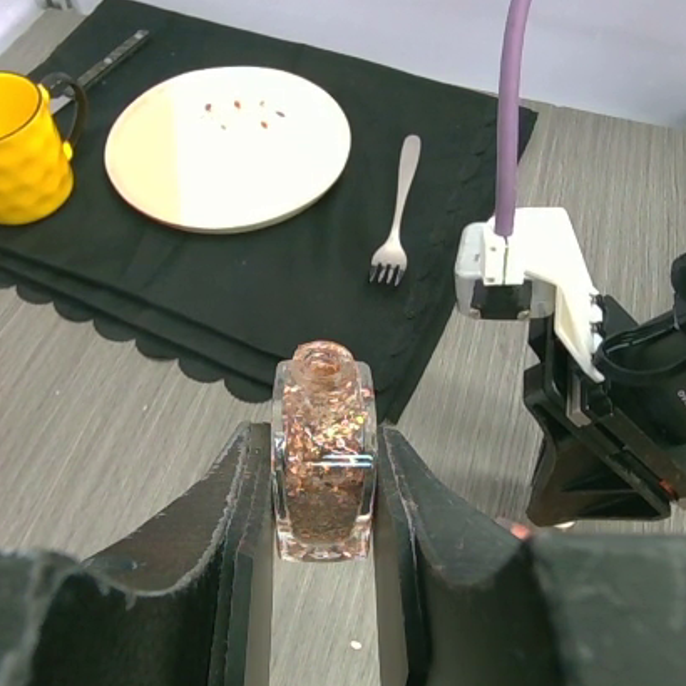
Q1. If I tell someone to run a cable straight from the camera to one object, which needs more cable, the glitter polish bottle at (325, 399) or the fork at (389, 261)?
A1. the fork

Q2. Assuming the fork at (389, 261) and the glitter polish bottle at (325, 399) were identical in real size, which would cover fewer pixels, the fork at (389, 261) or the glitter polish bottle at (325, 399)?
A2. the fork

